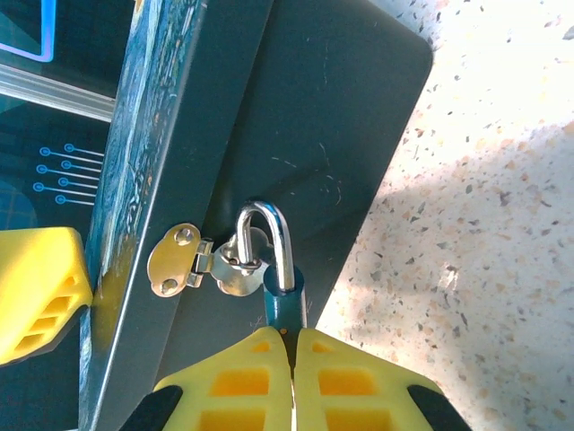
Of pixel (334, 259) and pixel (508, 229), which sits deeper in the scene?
pixel (334, 259)
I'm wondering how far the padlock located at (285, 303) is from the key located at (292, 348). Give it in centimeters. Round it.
approximately 1 cm
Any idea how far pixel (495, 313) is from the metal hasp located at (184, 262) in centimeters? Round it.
approximately 8 cm
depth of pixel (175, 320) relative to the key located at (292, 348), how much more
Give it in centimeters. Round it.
approximately 2 cm
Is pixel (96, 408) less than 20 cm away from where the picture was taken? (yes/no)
yes
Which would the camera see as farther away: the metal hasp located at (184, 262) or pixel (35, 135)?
pixel (35, 135)
